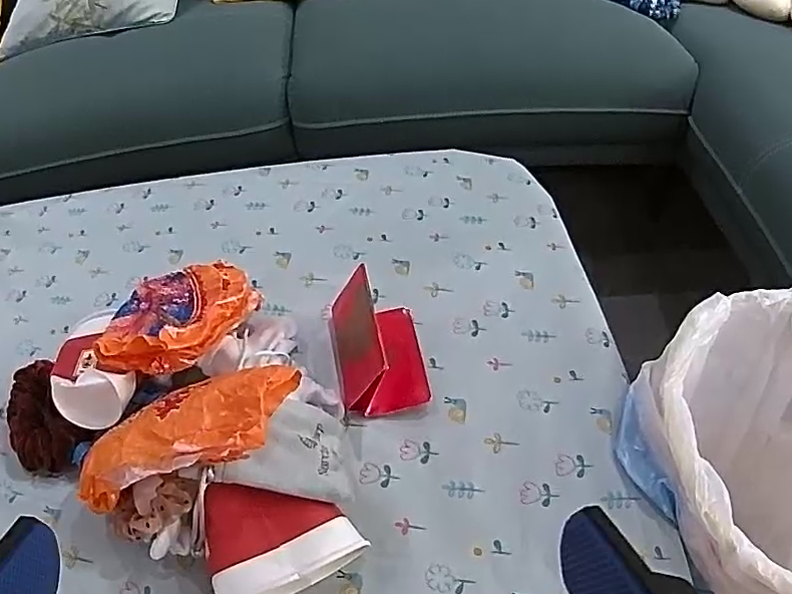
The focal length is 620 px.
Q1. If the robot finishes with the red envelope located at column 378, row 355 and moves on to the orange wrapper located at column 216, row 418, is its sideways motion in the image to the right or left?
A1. left

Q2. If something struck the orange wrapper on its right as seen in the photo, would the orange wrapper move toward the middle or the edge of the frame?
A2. the edge

